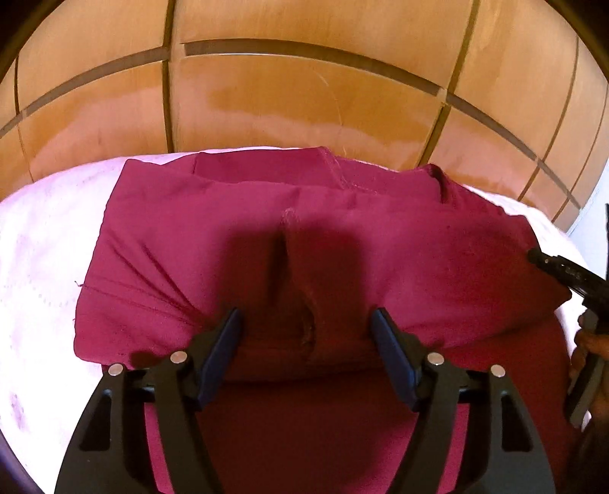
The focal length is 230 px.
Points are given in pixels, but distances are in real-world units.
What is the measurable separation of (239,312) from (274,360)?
2.9 centimetres

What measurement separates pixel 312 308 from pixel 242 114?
294 mm

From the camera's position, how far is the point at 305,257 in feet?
0.446

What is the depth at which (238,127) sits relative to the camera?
29.8cm

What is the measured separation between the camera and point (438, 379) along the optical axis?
0.061 m

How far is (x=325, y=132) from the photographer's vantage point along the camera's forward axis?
1.046 ft

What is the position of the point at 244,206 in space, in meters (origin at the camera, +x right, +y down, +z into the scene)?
(-0.041, -0.033, 0.156)

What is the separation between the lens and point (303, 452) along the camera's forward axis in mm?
82

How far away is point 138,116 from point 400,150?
42.7 centimetres

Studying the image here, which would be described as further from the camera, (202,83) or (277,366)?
(202,83)

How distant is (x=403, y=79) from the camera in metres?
0.248

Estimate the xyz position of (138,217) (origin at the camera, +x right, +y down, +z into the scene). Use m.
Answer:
(-0.117, -0.026, 0.136)

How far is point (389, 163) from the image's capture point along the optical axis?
37.0 centimetres

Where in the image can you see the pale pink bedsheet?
[42,243]

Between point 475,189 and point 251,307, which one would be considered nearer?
point 251,307

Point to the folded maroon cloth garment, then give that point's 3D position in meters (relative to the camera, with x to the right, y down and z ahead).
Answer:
(267, 236), at (-0.023, -0.011, 0.144)

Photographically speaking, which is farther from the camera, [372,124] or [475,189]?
[475,189]

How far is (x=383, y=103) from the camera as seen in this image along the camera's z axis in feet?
0.923

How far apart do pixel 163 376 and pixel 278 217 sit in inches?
4.63
